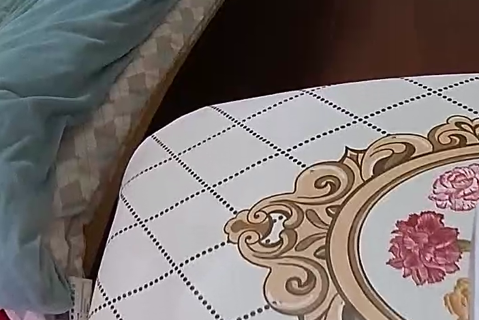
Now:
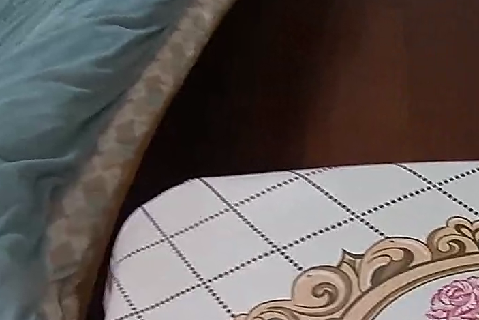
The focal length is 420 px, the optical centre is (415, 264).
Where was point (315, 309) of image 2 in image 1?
[317, 199]
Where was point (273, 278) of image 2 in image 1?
[276, 177]
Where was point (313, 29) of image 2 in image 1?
[318, 9]
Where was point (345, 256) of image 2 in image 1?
[348, 151]
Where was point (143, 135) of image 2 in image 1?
[154, 88]
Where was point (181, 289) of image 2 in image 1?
[186, 196]
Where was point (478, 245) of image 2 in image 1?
out of view
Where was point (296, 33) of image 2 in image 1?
[302, 13]
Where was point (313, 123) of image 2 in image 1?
hidden
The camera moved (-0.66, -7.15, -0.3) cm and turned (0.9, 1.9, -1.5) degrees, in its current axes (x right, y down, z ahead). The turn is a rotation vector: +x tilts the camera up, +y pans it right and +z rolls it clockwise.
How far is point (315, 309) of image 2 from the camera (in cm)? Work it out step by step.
In image 1: (317, 199)
Lens distortion: small
With the camera's turn undone = (317, 199) rotated by (-0.9, -1.9, 1.5) degrees = (304, 202)
Shift in y = 202 - 309 = -107 px
Pixels from centre = 202 - 264 = -62 px
Depth = (focal length · move down - pixels from centre · move ahead) / shift = (420 · (-7.15) - (-62) · (-0.3)) / (-107) = (-3003 - 18.6) / (-107) = -3021.6 / (-107) = 28.2 cm
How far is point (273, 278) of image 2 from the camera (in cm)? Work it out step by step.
In image 1: (276, 177)
Lens distortion: too large to triangulate
Estimated depth ≈ 28.5 cm
